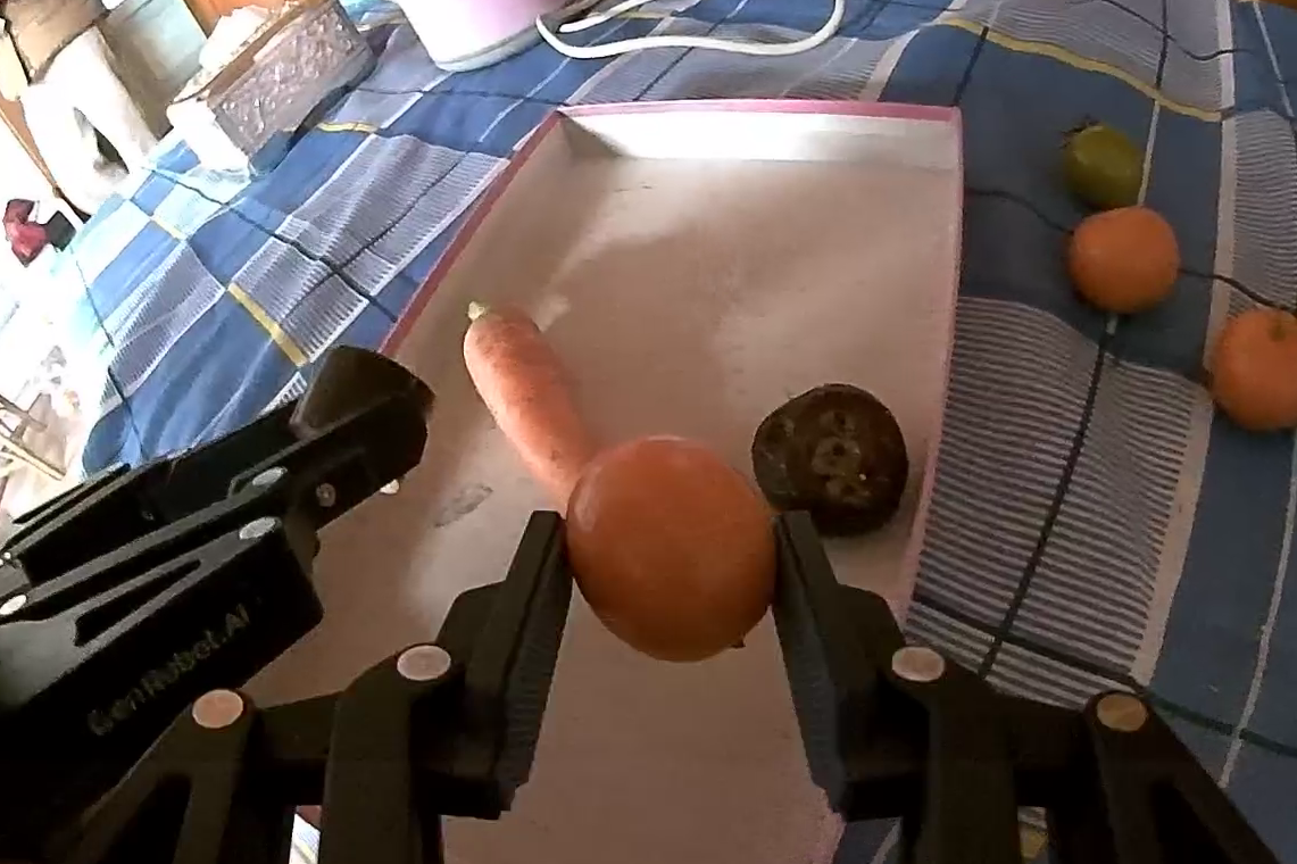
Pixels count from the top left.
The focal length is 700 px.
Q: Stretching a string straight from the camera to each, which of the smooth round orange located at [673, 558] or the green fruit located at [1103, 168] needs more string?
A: the green fruit
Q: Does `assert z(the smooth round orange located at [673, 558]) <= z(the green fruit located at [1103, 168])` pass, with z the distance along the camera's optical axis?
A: yes
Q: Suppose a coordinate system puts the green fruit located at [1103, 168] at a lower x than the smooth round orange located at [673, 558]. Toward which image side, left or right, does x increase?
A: left
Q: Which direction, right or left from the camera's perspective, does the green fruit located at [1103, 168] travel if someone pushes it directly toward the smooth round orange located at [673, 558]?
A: left
